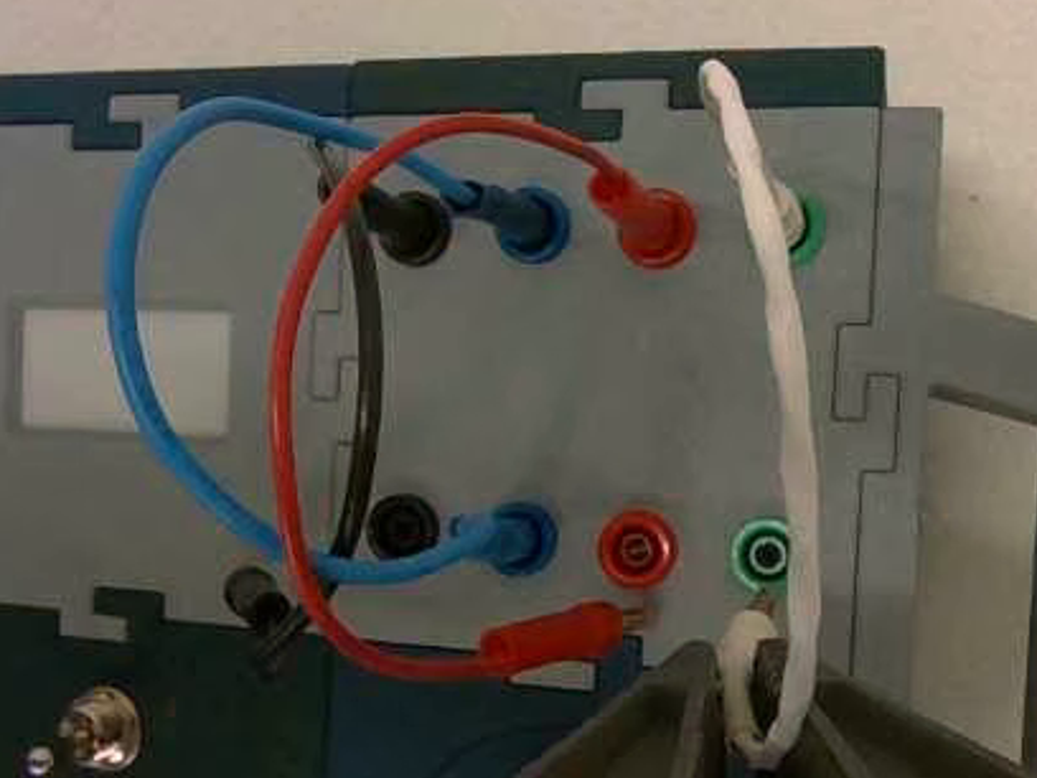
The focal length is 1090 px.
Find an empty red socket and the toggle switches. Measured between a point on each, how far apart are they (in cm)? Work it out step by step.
Empty red socket: at (636, 545), depth ≈ 19.4 cm
Toggle switches: at (97, 730), depth ≈ 21.3 cm
Offset across the image ≈ 11.4 cm
Depth offset = 21.3 - 19.4 = 1.9 cm
Total distance = √(offset across the image² + depth offset²) = √(11.4² + 1.9²) = 11.6 cm
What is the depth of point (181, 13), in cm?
31.0
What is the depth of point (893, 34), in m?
0.27
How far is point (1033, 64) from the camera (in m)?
0.26
